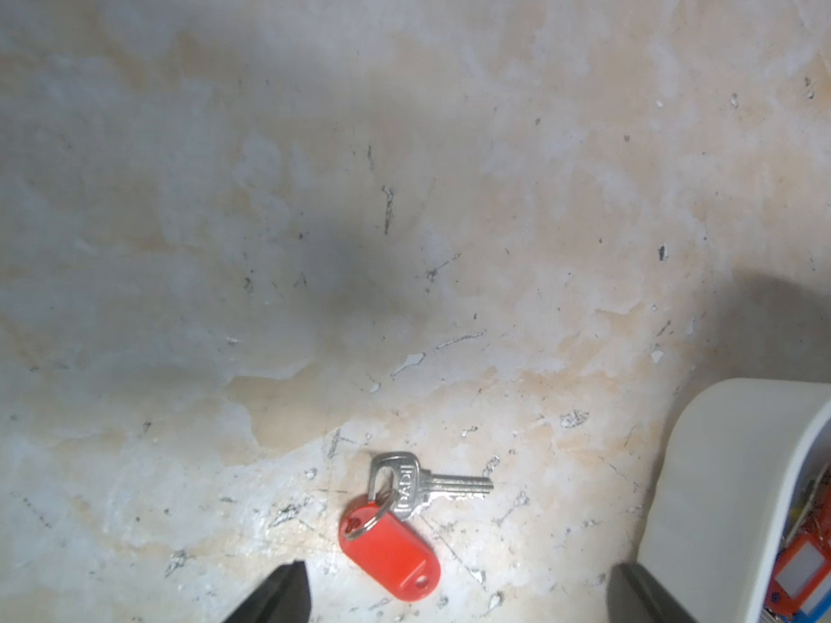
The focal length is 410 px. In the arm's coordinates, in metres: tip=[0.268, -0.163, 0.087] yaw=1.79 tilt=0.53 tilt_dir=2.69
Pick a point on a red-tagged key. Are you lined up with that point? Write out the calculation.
Red-tagged key: at (385, 550)
Where the gripper would land: (409, 472)
Offset right in the image: about -0.010 m
Offset up in the image: about -0.026 m
Image right, in the arm's axes = (cos(yaw), sin(yaw)) = (cos(1.79), sin(1.79)) = (-0.217, 0.976)
Image up, in the arm's axes = (-sin(yaw), cos(yaw)) = (-0.976, -0.217)
Move = offset right * image right + offset up * image up = -0.010 * (-0.217, 0.976) + (-0.026) * (-0.976, -0.217) = (0.028, -0.004) m
Goal = tip + move = (0.268, -0.163) + (0.028, -0.004) = (0.296, -0.167) m
Distance to move = sqrt(0.028^2 + (-0.004)^2) = 0.028 m
Lined up (within 0.02 m)? 0.028 >= 0.02, so no
